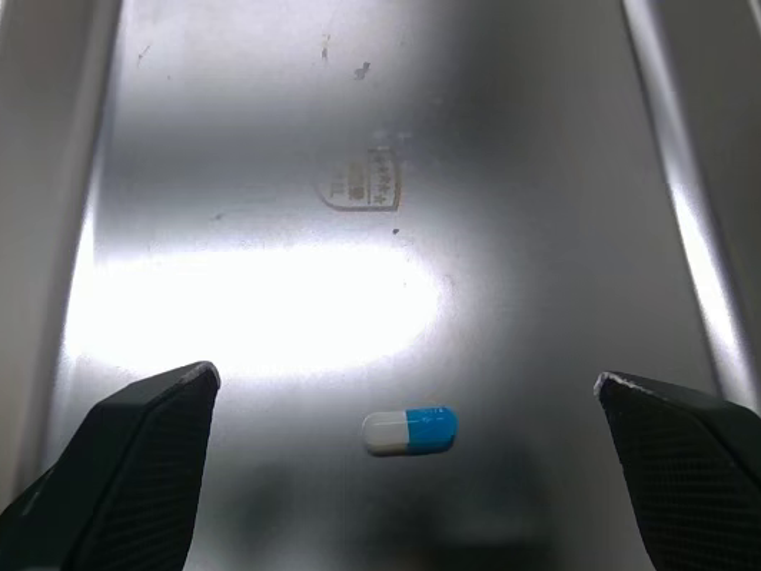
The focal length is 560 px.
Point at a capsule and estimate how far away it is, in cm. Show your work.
Position in the image: (411, 432)
Opposite edges: (362, 436), (457, 428)
Span in the image = √((457 − 362)² + (436 − 428)²) = 95 px
Physical span ≈ 2.1 cm
Distance = focal length × physical span ÷ span in the image = 560 × 2.1 ÷ 95 = 12.4 cm
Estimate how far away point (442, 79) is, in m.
0.162
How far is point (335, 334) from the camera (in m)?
0.135
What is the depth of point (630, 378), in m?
0.096
